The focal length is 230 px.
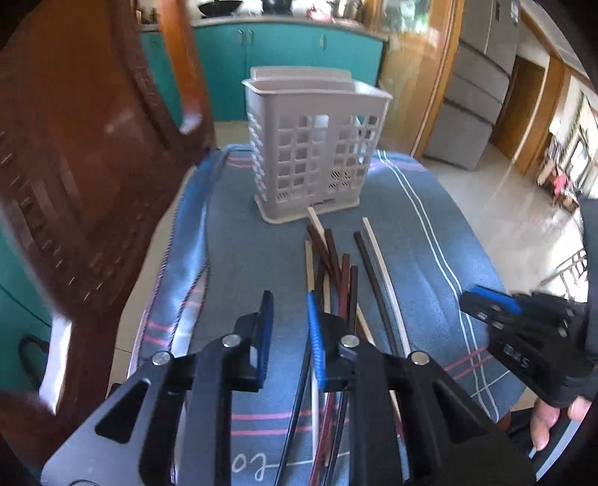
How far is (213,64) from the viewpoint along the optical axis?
1.05m

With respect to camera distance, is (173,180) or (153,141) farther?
(173,180)

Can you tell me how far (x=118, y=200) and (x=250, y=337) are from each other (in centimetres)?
14.2

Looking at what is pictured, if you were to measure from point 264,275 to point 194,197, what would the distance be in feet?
0.46

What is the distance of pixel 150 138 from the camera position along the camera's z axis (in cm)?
17.0

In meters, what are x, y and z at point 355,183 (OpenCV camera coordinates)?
(0.087, -0.077, 0.285)

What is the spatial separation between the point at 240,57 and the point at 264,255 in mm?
1397

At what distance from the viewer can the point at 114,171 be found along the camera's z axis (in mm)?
129

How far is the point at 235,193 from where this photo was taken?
302 millimetres

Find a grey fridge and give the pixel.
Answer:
(475,101)

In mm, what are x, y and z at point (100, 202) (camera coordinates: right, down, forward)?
(-129, -27, 116)

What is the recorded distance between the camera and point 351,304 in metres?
0.20

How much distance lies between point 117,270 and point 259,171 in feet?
0.60

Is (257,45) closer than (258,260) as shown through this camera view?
No

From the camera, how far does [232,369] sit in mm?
66

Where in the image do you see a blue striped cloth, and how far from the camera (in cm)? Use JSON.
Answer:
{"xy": [243, 243], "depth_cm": 25.6}

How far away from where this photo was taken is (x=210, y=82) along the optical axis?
1.14 metres

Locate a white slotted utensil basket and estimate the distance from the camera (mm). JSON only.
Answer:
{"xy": [314, 150], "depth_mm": 225}

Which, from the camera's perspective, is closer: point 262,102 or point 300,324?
point 262,102

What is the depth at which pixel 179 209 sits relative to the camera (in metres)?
0.26
